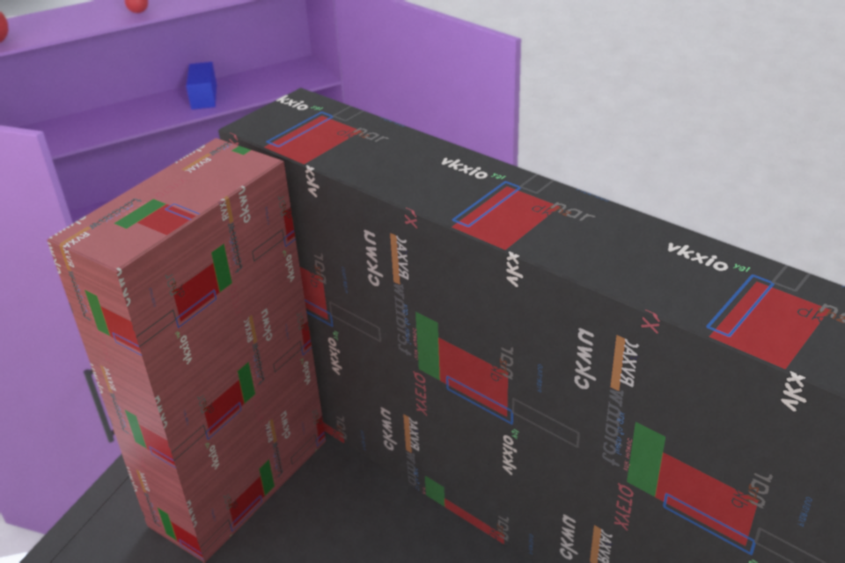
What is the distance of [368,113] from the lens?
1.389 feet

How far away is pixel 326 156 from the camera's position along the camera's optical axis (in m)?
0.394

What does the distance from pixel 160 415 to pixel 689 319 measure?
0.694 feet

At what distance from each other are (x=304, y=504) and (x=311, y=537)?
0.81 inches

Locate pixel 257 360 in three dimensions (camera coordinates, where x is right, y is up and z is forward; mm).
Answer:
(-75, -36, 418)

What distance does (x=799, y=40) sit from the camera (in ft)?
12.705

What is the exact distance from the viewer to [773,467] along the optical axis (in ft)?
0.991

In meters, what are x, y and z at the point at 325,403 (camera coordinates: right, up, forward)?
(-0.051, -0.064, 0.482)

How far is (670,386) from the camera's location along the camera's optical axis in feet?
1.031

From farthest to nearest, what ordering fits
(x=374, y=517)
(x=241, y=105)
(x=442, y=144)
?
(x=241, y=105) → (x=374, y=517) → (x=442, y=144)

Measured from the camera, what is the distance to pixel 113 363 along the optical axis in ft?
1.224

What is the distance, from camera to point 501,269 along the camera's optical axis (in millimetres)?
340

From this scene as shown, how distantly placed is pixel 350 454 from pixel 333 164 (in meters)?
0.171

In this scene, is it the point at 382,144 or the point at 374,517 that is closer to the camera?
the point at 382,144

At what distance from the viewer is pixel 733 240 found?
9.058ft

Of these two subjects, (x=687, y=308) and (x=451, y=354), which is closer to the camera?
(x=687, y=308)

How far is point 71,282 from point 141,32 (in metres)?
1.540

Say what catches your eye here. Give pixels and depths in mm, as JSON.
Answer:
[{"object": "box", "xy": [198, 338], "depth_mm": 379}]
